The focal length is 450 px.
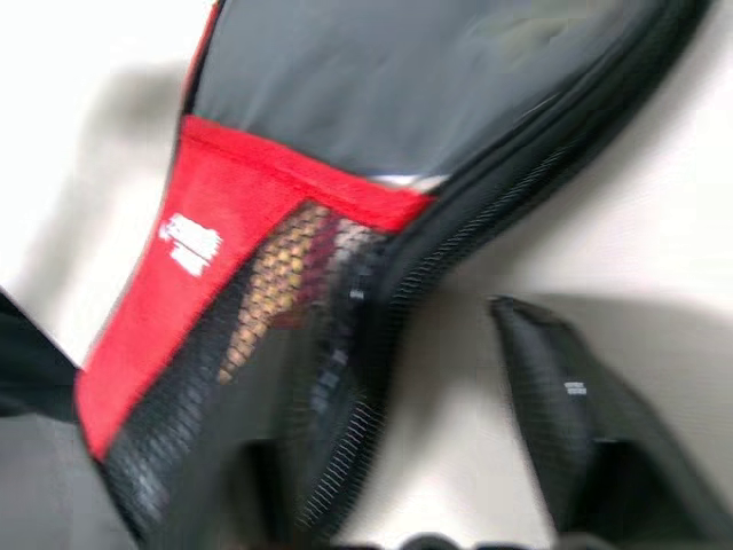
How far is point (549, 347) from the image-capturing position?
7.6cm

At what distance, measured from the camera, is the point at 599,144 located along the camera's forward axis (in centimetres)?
10.0

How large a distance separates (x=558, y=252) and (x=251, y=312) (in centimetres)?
8.0

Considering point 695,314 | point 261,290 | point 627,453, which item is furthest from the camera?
point 261,290

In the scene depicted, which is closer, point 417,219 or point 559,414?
point 559,414

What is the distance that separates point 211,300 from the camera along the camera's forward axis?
13.7 centimetres

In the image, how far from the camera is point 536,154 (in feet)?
0.316

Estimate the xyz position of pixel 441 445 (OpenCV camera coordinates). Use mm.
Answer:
(21, 43, 115)

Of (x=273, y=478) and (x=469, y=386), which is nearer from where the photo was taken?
(x=273, y=478)

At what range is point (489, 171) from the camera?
0.099 meters

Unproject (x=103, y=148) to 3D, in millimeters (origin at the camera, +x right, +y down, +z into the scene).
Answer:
(-145, -71, 252)

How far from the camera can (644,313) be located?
96mm

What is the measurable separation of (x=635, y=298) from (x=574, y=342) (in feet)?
0.104

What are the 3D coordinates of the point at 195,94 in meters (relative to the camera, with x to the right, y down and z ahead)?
(-0.068, -0.074, 0.184)

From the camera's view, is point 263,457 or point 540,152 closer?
point 263,457

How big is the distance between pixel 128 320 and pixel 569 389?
15.3 centimetres

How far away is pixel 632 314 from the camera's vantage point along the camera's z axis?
0.320 feet

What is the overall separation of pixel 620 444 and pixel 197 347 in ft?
0.373

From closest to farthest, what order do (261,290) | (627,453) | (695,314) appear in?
(627,453) → (695,314) → (261,290)

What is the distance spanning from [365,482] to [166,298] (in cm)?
8.8

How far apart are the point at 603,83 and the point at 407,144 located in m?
0.047

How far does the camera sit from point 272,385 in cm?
6.9

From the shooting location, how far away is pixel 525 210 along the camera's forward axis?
0.103m
